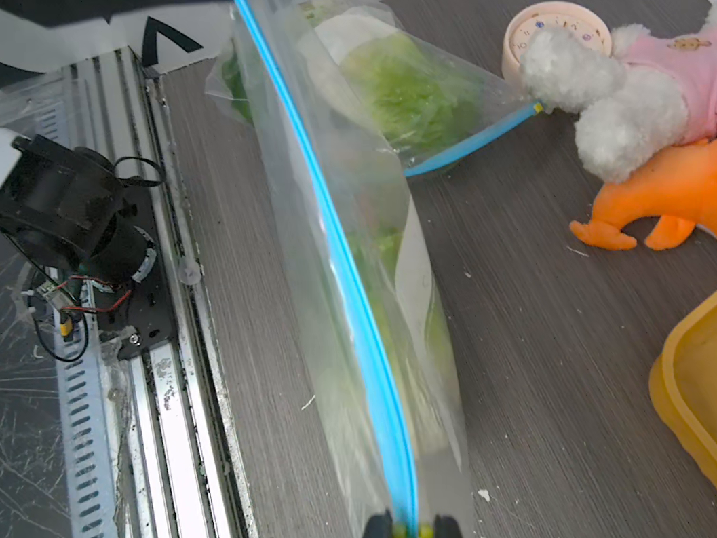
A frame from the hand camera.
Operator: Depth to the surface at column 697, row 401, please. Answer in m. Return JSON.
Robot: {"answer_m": 0.36}
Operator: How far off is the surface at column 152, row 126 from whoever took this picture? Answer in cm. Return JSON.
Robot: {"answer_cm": 61}
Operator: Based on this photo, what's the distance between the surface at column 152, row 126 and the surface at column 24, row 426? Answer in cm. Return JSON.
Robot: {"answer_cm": 34}
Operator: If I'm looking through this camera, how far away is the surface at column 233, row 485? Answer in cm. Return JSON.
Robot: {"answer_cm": 42}
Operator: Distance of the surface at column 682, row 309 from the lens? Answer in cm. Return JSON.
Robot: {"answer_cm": 39}
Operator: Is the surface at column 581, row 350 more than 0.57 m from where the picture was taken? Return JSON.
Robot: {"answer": false}
